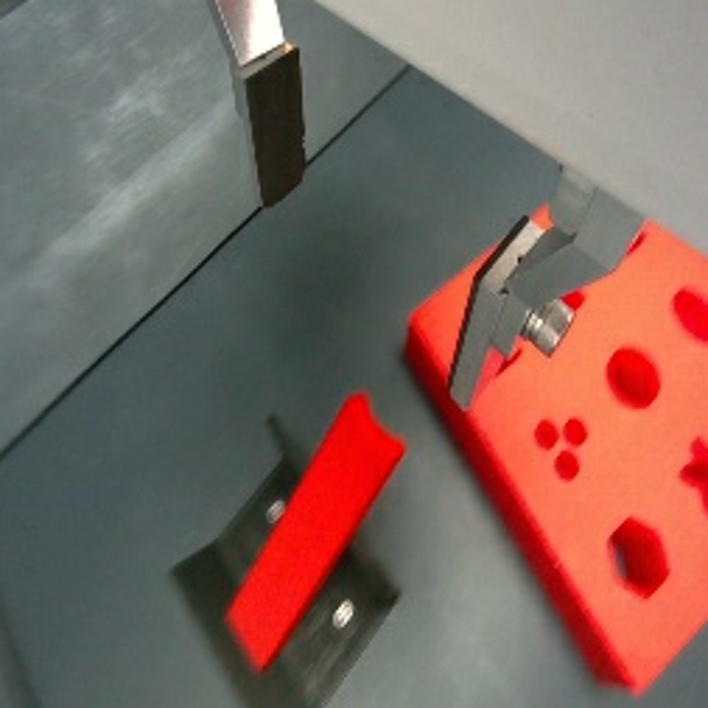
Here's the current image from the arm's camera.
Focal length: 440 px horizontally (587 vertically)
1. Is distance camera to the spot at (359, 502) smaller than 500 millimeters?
yep
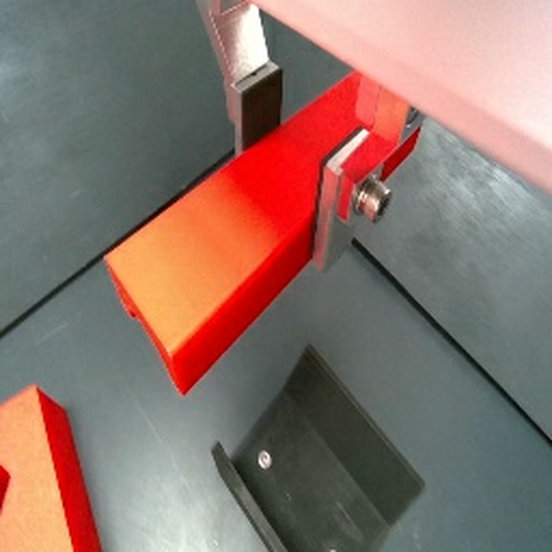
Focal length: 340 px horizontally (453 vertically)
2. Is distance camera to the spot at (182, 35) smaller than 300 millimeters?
nope
